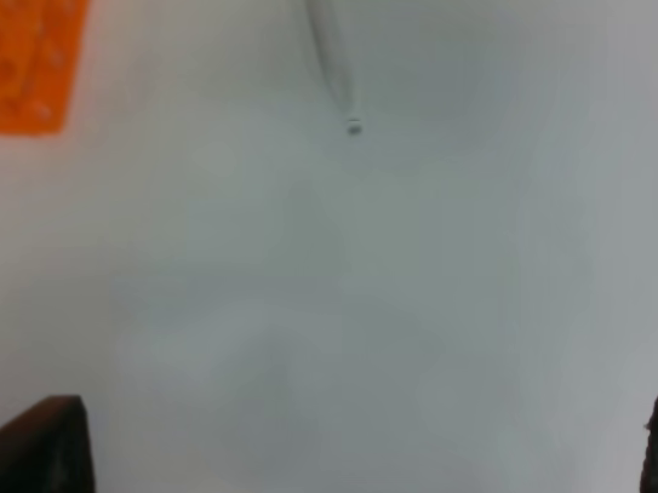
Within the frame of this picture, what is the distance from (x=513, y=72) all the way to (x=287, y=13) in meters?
0.13

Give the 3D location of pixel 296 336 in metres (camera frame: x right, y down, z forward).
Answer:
(-0.016, 0.044, 0.359)

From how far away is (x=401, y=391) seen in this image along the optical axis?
0.35 m

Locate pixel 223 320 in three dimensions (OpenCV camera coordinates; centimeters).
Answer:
(-5.3, 3.7, 36.5)

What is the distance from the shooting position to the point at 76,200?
38.9cm

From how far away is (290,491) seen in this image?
342 millimetres

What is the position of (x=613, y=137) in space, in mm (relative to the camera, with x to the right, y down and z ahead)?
(142, -54, 367)

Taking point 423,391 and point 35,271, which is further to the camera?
point 35,271

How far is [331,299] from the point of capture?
36.2 cm

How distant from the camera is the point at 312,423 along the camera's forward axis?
34.8 centimetres

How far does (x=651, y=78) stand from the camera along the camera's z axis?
1.223 ft

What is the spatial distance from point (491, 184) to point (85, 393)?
227 millimetres

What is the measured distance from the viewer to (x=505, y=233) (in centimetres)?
36.1

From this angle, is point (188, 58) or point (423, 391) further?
point (188, 58)

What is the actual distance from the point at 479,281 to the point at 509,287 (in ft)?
0.05

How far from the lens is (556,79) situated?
37.8 centimetres

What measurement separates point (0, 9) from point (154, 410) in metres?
0.21

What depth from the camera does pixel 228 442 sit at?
350 millimetres

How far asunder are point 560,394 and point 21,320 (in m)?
0.27

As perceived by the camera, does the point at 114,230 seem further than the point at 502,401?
Yes

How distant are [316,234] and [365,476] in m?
0.12
